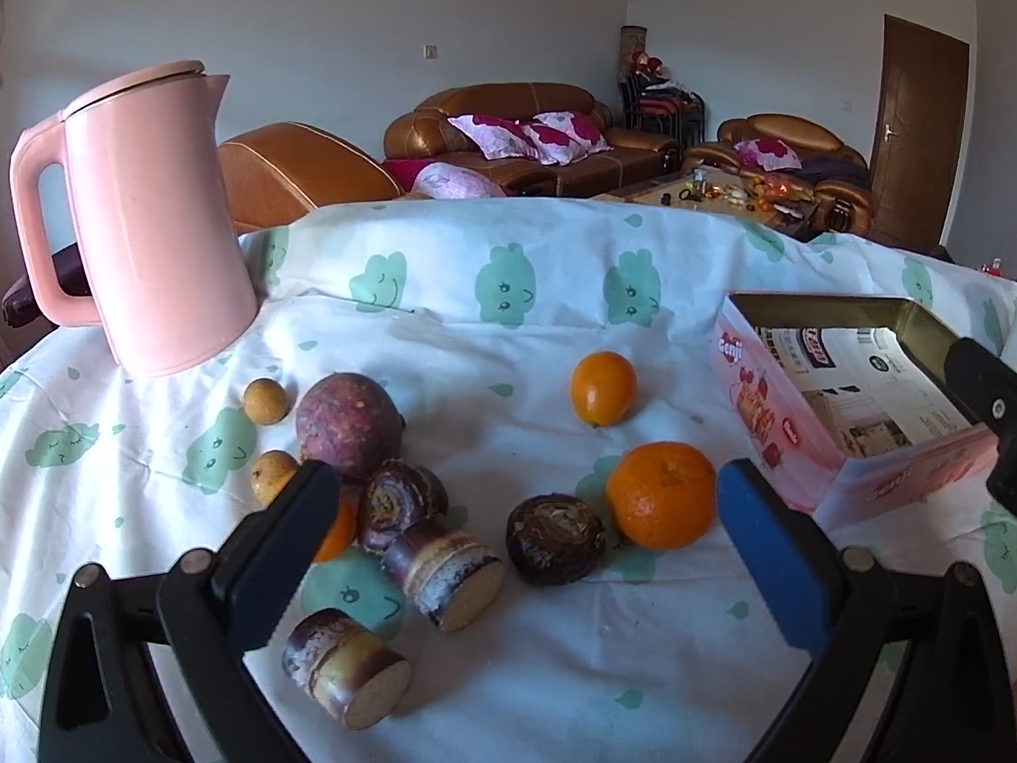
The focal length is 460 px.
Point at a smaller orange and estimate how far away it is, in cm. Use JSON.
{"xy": [603, 387], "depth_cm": 22.3}
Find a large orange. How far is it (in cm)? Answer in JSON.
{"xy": [660, 494], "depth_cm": 15.7}
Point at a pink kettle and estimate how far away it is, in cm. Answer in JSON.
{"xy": [199, 286], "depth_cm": 26.2}
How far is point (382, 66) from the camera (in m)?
2.21
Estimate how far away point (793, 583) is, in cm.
6.3
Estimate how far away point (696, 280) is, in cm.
31.6
